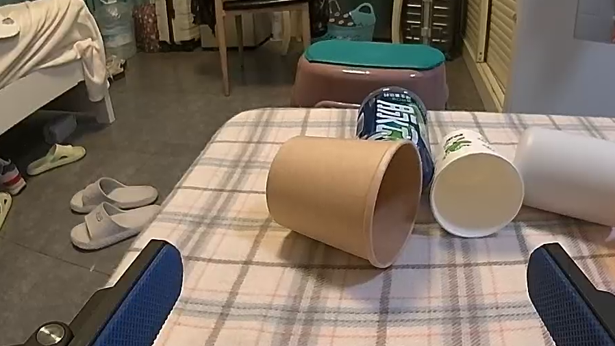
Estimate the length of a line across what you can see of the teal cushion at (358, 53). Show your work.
Actual span ≈ 31.2 cm
Endpoints: (305, 51), (444, 58)
Apparent span = sqrt((444 - 305)^2 + (58 - 51)^2) = 139 px
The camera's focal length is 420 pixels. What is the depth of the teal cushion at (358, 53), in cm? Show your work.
Depth = focal length * actual span / apparent span = 420 * 31.2 / 139 = 94.3 cm
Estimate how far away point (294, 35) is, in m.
2.757
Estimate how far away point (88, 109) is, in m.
1.620
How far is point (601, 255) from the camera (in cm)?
28.3
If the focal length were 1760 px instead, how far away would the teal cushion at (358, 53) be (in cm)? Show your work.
Depth = focal length * actual span / apparent span = 1760 * 31.2 / 139 = 395.1 cm
